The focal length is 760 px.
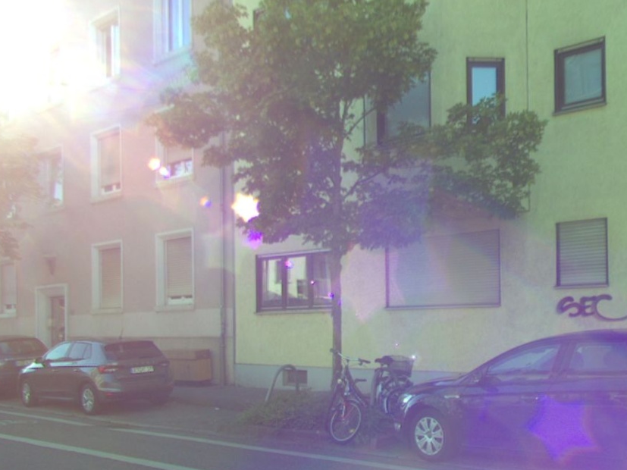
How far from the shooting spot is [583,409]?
23.6 ft

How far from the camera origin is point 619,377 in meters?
7.08

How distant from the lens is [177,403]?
52.4 feet

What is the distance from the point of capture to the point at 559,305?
11831mm

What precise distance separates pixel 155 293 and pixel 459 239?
956cm

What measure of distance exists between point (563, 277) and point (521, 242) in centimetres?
93

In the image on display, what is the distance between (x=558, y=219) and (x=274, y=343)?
7.10m

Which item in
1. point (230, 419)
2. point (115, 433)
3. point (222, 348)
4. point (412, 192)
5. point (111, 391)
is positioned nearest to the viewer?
point (412, 192)

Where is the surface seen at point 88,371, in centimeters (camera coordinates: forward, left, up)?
(1488, 436, -260)

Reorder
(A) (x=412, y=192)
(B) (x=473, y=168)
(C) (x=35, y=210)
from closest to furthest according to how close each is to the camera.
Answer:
(A) (x=412, y=192) → (B) (x=473, y=168) → (C) (x=35, y=210)

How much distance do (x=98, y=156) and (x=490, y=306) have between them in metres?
14.0

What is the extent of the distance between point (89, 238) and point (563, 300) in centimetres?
1507

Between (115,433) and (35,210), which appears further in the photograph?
(35,210)

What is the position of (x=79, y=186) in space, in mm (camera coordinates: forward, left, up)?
(23201, 6857, 1319)

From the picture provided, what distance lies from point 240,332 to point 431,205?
25.8ft

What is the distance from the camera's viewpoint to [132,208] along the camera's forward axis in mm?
21061

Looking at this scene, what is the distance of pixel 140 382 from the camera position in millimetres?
14821

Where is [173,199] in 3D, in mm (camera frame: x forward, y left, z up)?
(19729, 3521, 834)

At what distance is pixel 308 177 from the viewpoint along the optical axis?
11.4 meters

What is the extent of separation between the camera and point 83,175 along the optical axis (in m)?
23.0

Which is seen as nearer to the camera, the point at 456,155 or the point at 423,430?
the point at 423,430

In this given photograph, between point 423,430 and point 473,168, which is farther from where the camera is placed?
point 473,168

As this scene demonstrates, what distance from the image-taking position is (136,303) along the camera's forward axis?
20.7 metres
